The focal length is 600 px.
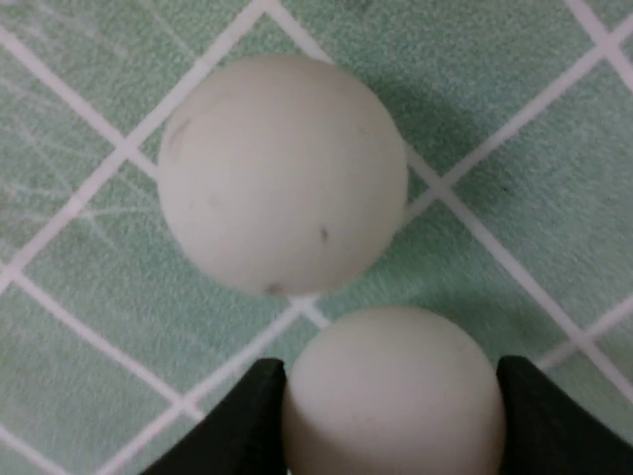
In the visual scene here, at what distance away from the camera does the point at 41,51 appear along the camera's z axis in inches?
4.55

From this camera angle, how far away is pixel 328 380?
0.318 feet

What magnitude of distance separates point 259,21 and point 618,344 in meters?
0.101

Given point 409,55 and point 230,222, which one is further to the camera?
point 409,55

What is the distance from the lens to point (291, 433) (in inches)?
3.93

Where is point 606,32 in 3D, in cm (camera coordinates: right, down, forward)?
(5.2, -3.7, 10.5)

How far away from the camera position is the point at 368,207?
0.286 ft

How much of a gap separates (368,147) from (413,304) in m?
0.053

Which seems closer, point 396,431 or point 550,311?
point 396,431

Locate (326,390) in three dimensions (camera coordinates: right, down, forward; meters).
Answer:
(0.002, 0.025, 0.096)

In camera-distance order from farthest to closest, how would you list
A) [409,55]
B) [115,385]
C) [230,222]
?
[115,385], [409,55], [230,222]

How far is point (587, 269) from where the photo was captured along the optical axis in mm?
122

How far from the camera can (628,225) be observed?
0.388 feet

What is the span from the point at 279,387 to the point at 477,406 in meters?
0.037

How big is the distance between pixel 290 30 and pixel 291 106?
3.2cm

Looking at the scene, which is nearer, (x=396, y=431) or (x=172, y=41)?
(x=396, y=431)

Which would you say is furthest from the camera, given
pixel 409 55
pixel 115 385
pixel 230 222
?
pixel 115 385

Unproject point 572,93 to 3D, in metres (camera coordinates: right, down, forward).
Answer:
(0.048, -0.027, 0.110)

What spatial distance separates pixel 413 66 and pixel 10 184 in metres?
0.083

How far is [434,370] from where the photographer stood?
0.094 m

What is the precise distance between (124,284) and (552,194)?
0.300ft

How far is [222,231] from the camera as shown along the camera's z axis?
8.6 centimetres

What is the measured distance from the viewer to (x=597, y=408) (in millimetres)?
135
